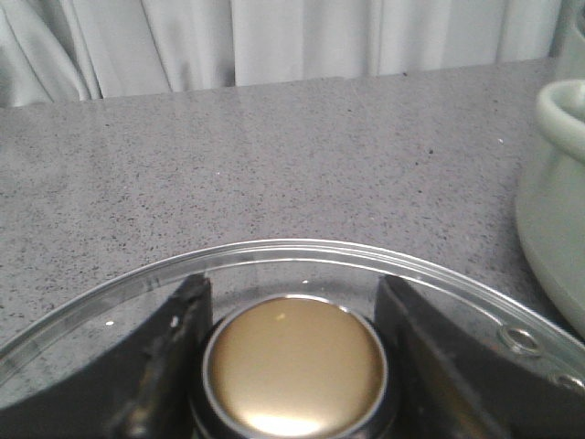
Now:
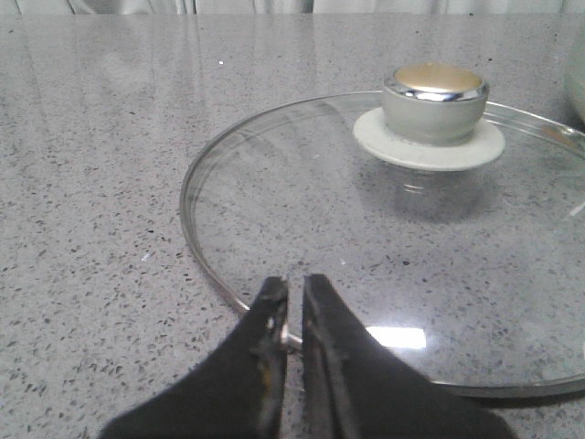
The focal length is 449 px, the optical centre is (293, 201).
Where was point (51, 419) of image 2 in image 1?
out of view
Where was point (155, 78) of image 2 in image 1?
[40, 228]
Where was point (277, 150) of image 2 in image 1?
hidden
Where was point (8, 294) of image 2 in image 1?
out of view
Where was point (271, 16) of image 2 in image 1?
[189, 94]
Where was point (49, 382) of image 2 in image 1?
out of view
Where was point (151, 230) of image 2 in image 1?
out of view
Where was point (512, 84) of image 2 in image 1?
[458, 195]
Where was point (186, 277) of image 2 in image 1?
out of view
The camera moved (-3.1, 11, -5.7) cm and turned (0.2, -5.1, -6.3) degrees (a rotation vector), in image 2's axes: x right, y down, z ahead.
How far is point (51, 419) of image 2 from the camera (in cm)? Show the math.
Match in image 1: out of view, so can't triangulate
Depth: about 13.9 cm
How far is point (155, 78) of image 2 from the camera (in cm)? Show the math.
Match in image 1: (40, 228)
Lens distortion: small
With the camera's turn undone = (40, 228) rotated by (-0.2, 5.1, 6.3) degrees = (89, 204)
Parallax in y = 204 - 78 = 126 px
Pixels from centre = 204 - 201 = 3 px
Depth = (focal length * move down - pixels from centre * move ahead) / parallax = (449 * 11 - 3 * (-5.7)) / 126 = (4939 - (-17.1)) / 126 = 4956.1 / 126 = 39.3 cm
